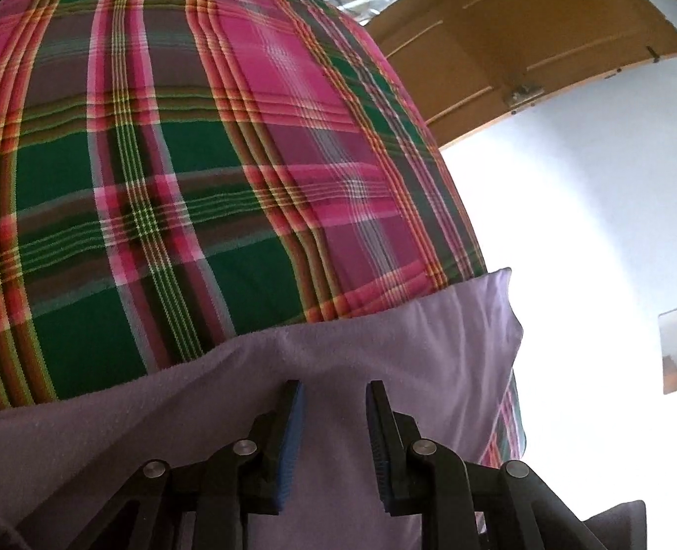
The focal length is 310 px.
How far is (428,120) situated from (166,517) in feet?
4.86

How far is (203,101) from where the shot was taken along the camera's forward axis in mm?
149

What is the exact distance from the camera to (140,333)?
9.4 cm

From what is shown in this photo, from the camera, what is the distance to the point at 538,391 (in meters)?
1.26

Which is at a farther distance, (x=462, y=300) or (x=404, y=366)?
(x=462, y=300)

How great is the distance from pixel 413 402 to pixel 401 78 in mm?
1585

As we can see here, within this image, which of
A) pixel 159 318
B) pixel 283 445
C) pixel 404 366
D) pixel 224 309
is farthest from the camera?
pixel 404 366

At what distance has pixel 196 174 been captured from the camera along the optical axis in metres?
0.13

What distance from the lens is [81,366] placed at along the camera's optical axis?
7.3cm

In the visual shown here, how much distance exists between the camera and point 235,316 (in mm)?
123

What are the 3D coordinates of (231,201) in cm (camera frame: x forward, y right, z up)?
(14.2, -5.3, 3.8)

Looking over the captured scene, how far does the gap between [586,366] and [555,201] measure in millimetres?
804

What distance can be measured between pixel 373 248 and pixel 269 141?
9.9 centimetres

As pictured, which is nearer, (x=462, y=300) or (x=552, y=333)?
(x=462, y=300)

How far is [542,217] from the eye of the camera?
114.1cm

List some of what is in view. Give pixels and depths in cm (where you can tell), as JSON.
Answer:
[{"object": "plaid bedspread", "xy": [182, 178], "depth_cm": 12.7}, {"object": "white wall", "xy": [588, 178]}]

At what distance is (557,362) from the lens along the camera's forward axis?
118.3cm

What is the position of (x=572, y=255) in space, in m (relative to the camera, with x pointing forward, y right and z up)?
(1.073, 1.045, 0.122)
